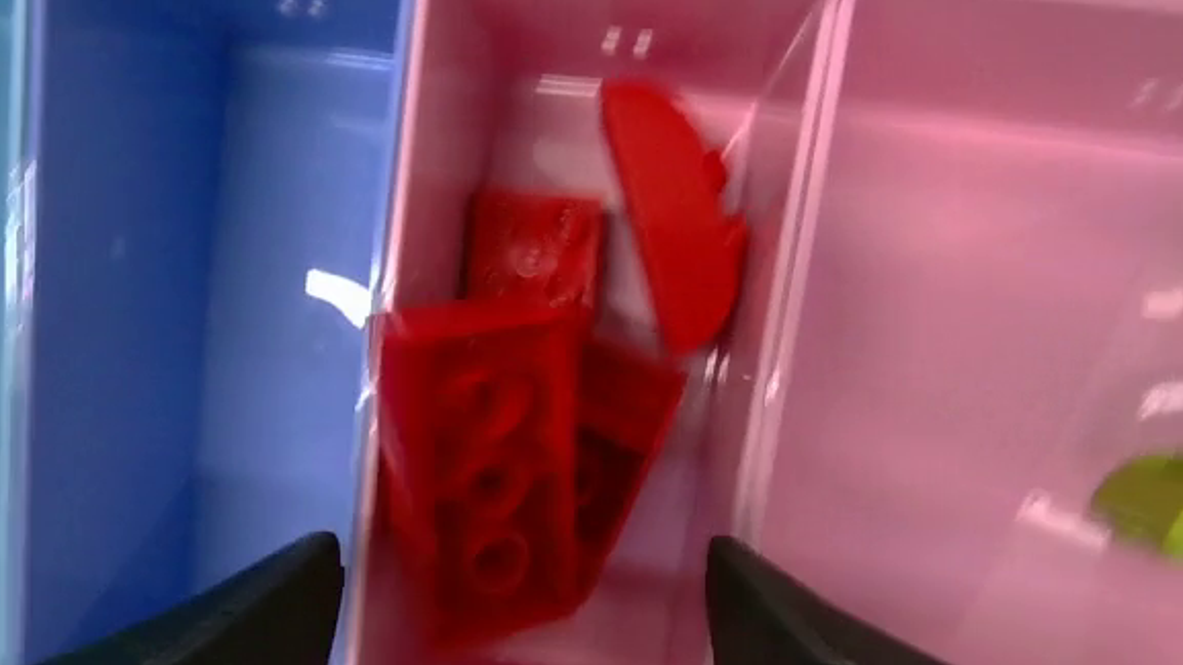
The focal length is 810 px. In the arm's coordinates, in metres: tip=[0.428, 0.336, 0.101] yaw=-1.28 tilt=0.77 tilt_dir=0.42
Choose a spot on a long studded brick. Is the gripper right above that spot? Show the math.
Long studded brick: pixel (493, 475)
Spot straight below the gripper: (533, 533)
Offset right in the picture ≈ -0.008 m
Offset up in the picture ≈ 0.013 m
Picture right, in the arm's axes = (cos(yaw), sin(yaw)) = (cos(-1.28), sin(-1.28)) = (0.287, -0.958)
Picture up, in the arm's axes = (-sin(yaw), cos(yaw)) = (0.958, 0.287)
Move = offset right · picture right + offset up · picture up = -0.008 · (0.287, -0.958) + 0.013 · (0.958, 0.287) = (0.010, 0.011) m
New position = tip + move = (0.428, 0.336) + (0.010, 0.011) = (0.438, 0.347) m
Distance to move = √(0.010² + 0.011²) = 0.015 m
Lined up (within 0.02 m)? 0.015 < 0.02, so yes
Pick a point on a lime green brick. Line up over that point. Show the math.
Lime green brick: pixel (1149, 501)
Spot straight below the gripper: (533, 533)
Offset right in the picture ≈ 0.140 m
Offset up in the picture ≈ 0.002 m
Picture right, in the arm's axes = (cos(yaw), sin(yaw)) = (cos(-1.28), sin(-1.28)) = (0.287, -0.958)
Picture up, in the arm's axes = (-sin(yaw), cos(yaw)) = (0.958, 0.287)
Move = offset right · picture right + offset up · picture up = 0.140 · (0.287, -0.958) + 0.002 · (0.958, 0.287) = (0.042, -0.134) m
New position = tip + move = (0.428, 0.336) + (0.042, -0.134) = (0.470, 0.202) m
Distance to move = √(0.042² + (-0.134)²) = 0.140 m
Lined up before moving (within 0.02 m)? 0.140 ≥ 0.02, so no
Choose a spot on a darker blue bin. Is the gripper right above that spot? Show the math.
Darker blue bin: pixel (185, 271)
Spot straight below the gripper: (533, 533)
Offset right in the picture ≈ -0.099 m
Offset up in the picture ≈ 0.059 m
Picture right, in the arm's axes = (cos(yaw), sin(yaw)) = (cos(-1.28), sin(-1.28)) = (0.287, -0.958)
Picture up, in the arm's axes = (-sin(yaw), cos(yaw)) = (0.958, 0.287)
Move = offset right · picture right + offset up · picture up = -0.099 · (0.287, -0.958) + 0.059 · (0.958, 0.287) = (0.028, 0.112) m
New position = tip + move = (0.428, 0.336) + (0.028, 0.112) = (0.456, 0.448) m
Distance to move = √(0.028² + 0.112²) = 0.115 m
Lined up (within 0.02 m)? 0.115 ≥ 0.02, so no
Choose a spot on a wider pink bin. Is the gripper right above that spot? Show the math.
Wider pink bin: pixel (964, 271)
Spot straight below the gripper: (533, 533)
Offset right in the picture ≈ 0.102 m
Offset up in the picture ≈ 0.057 m
Picture right, in the arm's axes = (cos(yaw), sin(yaw)) = (cos(-1.28), sin(-1.28)) = (0.287, -0.958)
Picture up, in the arm's axes = (-sin(yaw), cos(yaw)) = (0.958, 0.287)
Move = offset right · picture right + offset up · picture up = 0.102 · (0.287, -0.958) + 0.057 · (0.958, 0.287) = (0.084, -0.081) m
New position = tip + move = (0.428, 0.336) + (0.084, -0.081) = (0.512, 0.255) m
Distance to move = √(0.084² + (-0.081)²) = 0.117 m
Lined up (within 0.02 m)? 0.117 ≥ 0.02, so no
